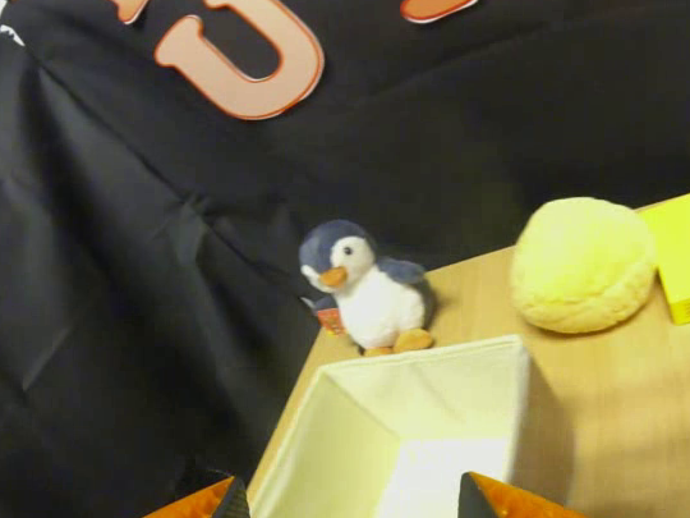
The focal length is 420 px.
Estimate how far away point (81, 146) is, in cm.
77.6
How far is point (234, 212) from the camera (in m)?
0.900
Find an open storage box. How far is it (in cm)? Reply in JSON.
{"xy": [415, 398], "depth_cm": 34.6}
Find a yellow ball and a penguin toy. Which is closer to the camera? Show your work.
Yellow ball: at (582, 264), depth ≈ 33.5 cm
Penguin toy: at (364, 285), depth ≈ 50.8 cm
Compare the depths: 33.5 < 50.8
Closer to the camera: yellow ball
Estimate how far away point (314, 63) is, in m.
0.539
